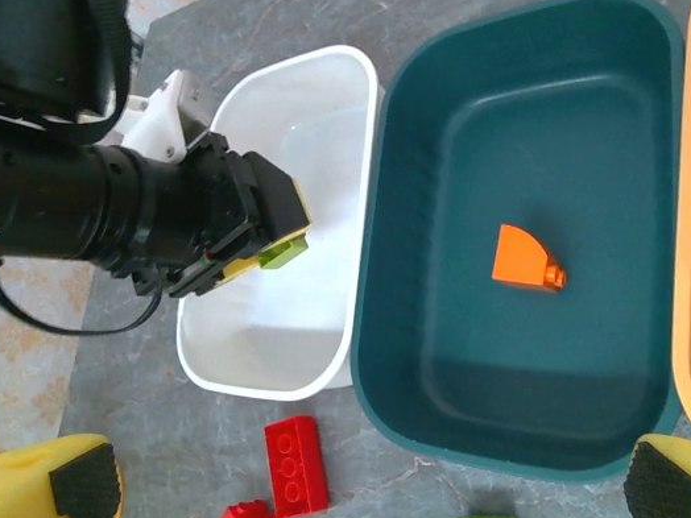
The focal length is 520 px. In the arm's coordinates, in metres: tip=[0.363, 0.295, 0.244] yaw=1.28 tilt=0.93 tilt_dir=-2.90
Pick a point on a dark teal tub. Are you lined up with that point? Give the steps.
Dark teal tub: pixel (397, 216)
Spot straight below the gripper: (609, 436)
Error right in the image ≈ -0.100 m
Error up in the image ≈ 0.133 m
Image right, in the arm's axes = (cos(yaw), sin(yaw)) = (cos(1.28), sin(1.28)) = (0.287, 0.958)
Image up, in the arm's axes = (-sin(yaw), cos(yaw)) = (-0.958, 0.287)
Move = error right × image right + error up × image up = -0.100 × (0.287, 0.958) + 0.133 × (-0.958, 0.287) = (-0.156, -0.058) m
Target = tip + move = (0.363, 0.295) + (-0.156, -0.058) = (0.207, 0.237) m
Distance to move = √((-0.156)² + (-0.058)²) = 0.166 m
Lined up (within 0.02 m)? 0.166 ≥ 0.02, so no
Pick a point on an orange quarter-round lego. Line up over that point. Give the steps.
Orange quarter-round lego: pixel (525, 260)
Spot straight below the gripper: (609, 436)
Error right in the image ≈ -0.026 m
Error up in the image ≈ 0.093 m
Image right, in the arm's axes = (cos(yaw), sin(yaw)) = (cos(1.28), sin(1.28)) = (0.287, 0.958)
Image up, in the arm's axes = (-sin(yaw), cos(yaw)) = (-0.958, 0.287)
Move = error right × image right + error up × image up = -0.026 × (0.287, 0.958) + 0.093 × (-0.958, 0.287) = (-0.097, 0.002) m
Target = tip + move = (0.363, 0.295) + (-0.097, 0.002) = (0.266, 0.297) m
Distance to move = √((-0.097)² + 0.002²) = 0.097 m
Lined up to begin with (within 0.02 m)? 0.097 ≥ 0.02, so no
